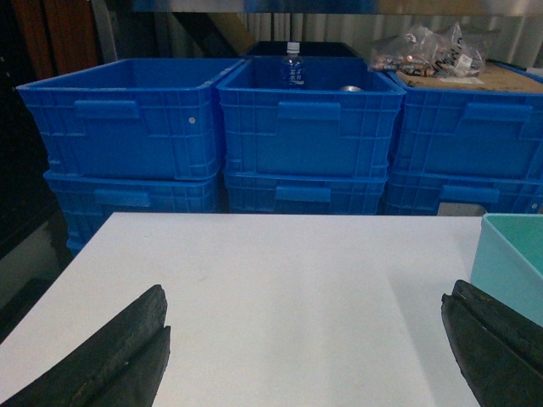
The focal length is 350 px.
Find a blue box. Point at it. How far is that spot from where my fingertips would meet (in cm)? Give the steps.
Where the fingertips would meet: at (310, 289), depth ≈ 10.0 cm
Blue box: at (142, 119), depth ≈ 55.4 cm
Forward = object depth - fingertip depth = 55.4 - 10.0 = 45.4 cm
Right of the fingertips ≈ -23.2 cm
Down from the fingertips ≈ -17.3 cm
Distance = sqrt(forward^2 + right^2 + down^2) = sqrt(45.4^2 + (-23.2)^2 + (-17.3)^2) = 53.8 cm
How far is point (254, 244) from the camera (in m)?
0.55
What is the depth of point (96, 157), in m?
0.60
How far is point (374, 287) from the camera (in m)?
0.46
